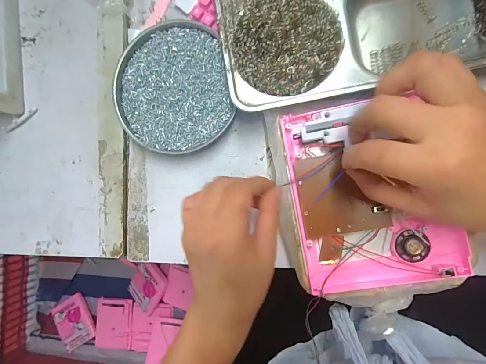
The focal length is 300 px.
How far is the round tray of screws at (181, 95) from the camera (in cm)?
31.8
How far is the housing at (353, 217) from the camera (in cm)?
26.8
